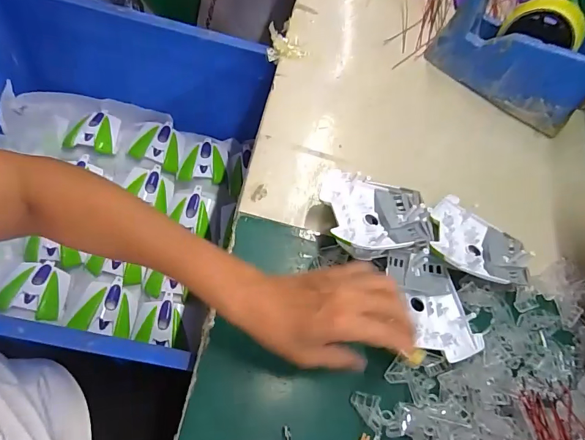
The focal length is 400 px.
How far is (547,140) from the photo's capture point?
0.578 meters

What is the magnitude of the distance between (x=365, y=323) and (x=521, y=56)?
42.6 centimetres

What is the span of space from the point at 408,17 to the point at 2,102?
690 millimetres

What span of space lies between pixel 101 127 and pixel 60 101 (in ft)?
0.351

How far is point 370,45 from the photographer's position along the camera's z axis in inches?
23.36

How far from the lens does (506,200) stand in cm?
57.1

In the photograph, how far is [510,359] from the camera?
409 millimetres

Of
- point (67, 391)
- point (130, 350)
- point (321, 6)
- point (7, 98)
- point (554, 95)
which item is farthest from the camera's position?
point (7, 98)

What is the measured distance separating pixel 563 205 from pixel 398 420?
399 mm

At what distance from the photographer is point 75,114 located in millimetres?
748

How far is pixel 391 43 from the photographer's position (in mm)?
604

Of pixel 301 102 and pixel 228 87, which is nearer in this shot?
pixel 301 102

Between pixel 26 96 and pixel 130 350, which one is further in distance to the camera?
pixel 26 96

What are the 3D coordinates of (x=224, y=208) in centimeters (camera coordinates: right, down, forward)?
(-12.5, -1.9, 71.5)

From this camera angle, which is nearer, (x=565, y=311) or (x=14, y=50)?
(x=565, y=311)

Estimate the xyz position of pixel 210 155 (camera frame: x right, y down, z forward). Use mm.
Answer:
(-154, -117, 741)

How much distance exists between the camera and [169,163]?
77.3 centimetres

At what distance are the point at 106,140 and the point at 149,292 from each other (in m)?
0.305

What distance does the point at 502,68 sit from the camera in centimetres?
54.9

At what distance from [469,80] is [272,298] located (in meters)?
0.447

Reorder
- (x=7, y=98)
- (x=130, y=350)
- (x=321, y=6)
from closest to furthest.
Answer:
(x=130, y=350)
(x=321, y=6)
(x=7, y=98)

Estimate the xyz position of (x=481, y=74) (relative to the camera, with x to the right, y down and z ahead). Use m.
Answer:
(0.249, -0.191, 0.567)

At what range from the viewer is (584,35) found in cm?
51.0
